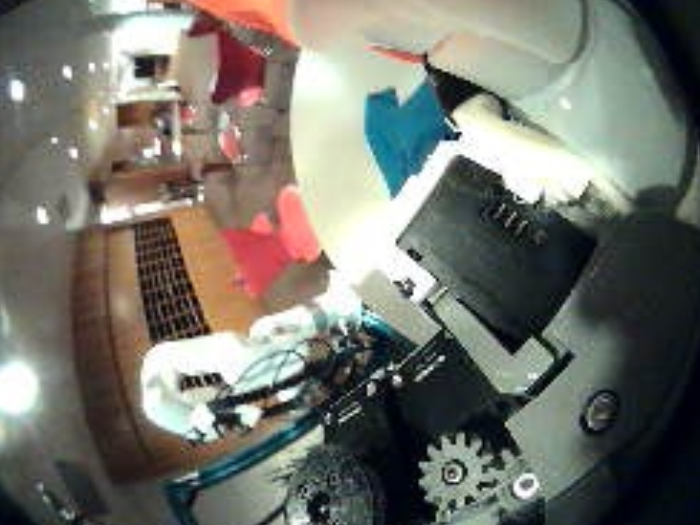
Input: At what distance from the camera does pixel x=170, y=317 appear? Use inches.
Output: approx. 101.1 inches
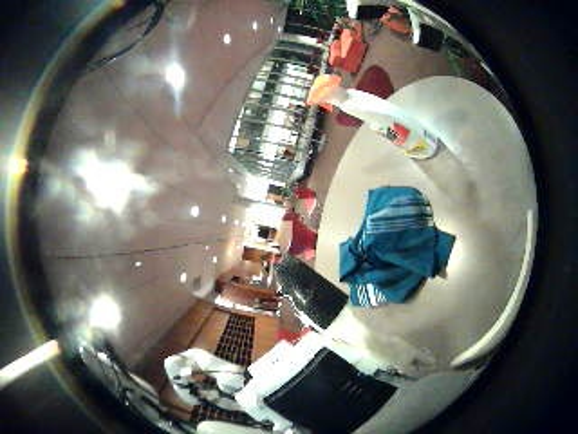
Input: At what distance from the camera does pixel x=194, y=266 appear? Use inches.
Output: approx. 139.1 inches
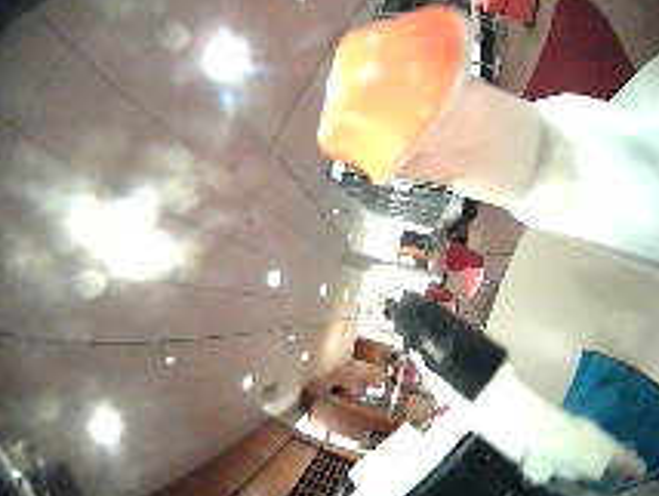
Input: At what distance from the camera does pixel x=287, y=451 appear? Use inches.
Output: approx. 137.8 inches
